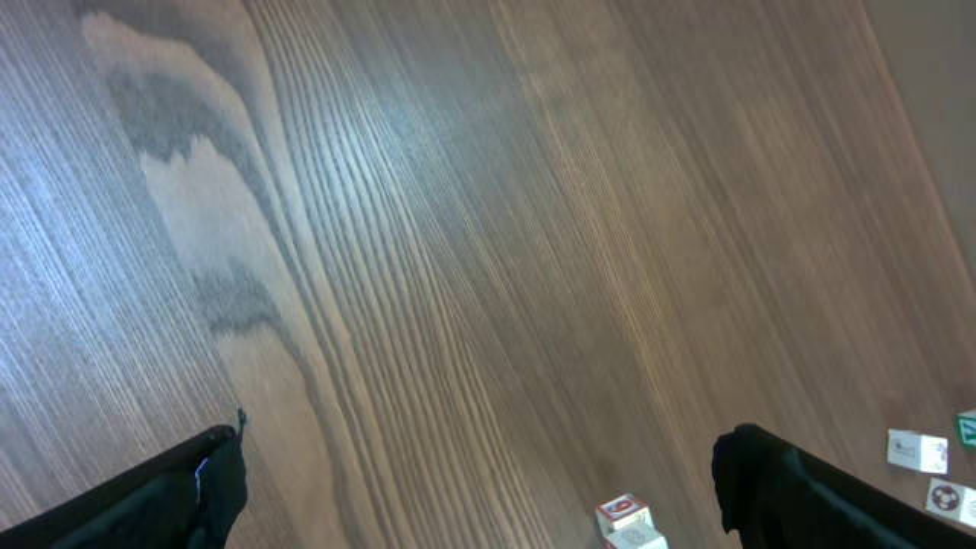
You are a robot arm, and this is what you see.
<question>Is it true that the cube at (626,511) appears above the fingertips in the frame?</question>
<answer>No.</answer>
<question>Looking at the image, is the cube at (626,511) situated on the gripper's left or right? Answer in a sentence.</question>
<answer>In this image, the cube at (626,511) sits on the gripper's right.</answer>
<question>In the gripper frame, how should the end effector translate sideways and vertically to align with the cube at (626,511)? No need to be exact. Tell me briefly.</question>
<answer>Move 4in right and 9in down.</answer>
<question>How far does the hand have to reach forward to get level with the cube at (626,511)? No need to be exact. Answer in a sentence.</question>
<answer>The approach depth from the fingertips to the cube at (626,511) is about 7in.</answer>
